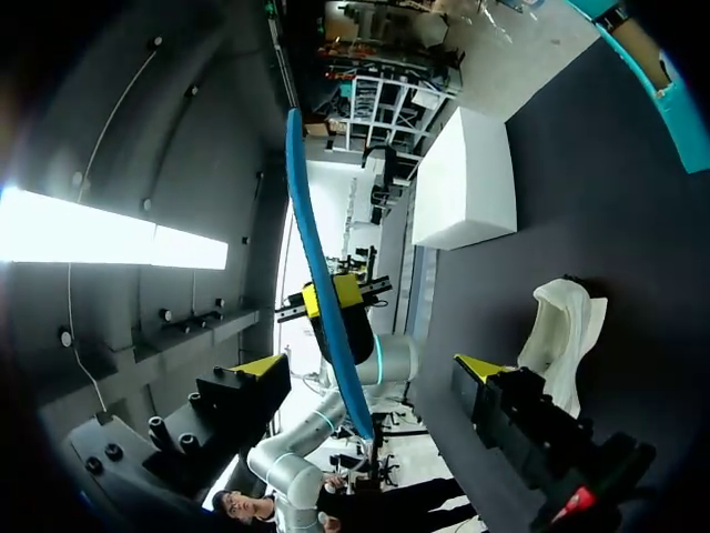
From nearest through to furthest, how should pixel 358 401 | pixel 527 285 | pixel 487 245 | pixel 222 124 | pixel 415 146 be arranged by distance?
1. pixel 358 401
2. pixel 527 285
3. pixel 487 245
4. pixel 222 124
5. pixel 415 146

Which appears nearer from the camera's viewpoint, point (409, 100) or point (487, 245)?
point (487, 245)

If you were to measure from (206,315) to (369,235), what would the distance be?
3323 mm

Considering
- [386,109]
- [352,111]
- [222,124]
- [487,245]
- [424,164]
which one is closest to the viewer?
[487,245]

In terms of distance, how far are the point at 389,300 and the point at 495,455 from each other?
4.712ft

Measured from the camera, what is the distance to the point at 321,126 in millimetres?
3935

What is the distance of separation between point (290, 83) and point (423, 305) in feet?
14.02

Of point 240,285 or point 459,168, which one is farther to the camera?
point 240,285

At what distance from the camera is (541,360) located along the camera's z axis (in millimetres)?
266

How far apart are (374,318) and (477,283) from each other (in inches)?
76.81

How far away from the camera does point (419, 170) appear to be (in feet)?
2.54

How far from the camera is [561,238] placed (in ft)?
1.00

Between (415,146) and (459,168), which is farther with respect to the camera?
(415,146)

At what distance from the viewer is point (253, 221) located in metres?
4.56

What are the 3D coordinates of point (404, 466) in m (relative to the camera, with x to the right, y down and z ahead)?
(0.522, 3.099, 2.759)

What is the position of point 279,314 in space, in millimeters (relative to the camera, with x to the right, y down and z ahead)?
(-102, 45, 239)

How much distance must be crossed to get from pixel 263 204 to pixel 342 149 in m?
2.12

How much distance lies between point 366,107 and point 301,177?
3.88 meters

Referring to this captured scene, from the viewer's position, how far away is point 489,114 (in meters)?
1.67

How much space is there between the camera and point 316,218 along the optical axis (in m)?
4.78

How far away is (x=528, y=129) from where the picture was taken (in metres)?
0.36

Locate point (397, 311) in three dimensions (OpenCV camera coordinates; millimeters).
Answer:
(168, 246, 1489)

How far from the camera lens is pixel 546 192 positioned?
0.34 meters
